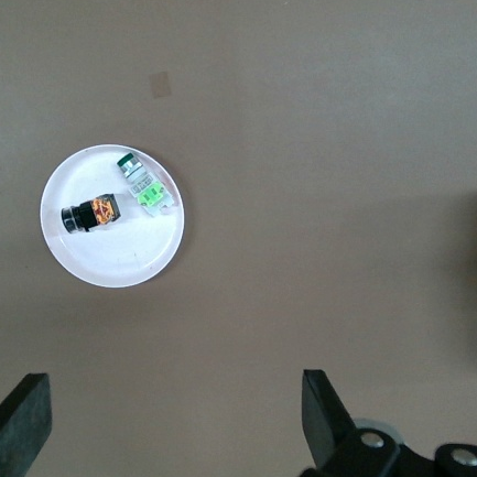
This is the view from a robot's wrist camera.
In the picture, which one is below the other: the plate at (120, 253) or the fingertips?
The fingertips
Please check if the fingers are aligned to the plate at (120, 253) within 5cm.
No
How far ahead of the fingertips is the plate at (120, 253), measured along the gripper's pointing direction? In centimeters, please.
40.4cm
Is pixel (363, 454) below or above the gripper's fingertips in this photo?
Below
